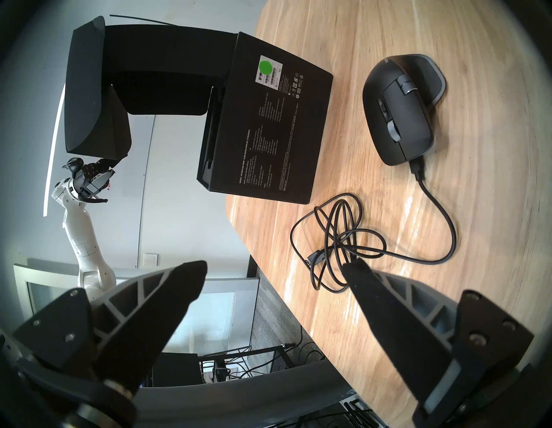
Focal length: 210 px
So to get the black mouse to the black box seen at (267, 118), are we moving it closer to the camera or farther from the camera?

farther

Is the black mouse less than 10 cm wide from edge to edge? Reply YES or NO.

YES.

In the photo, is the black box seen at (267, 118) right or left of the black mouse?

left

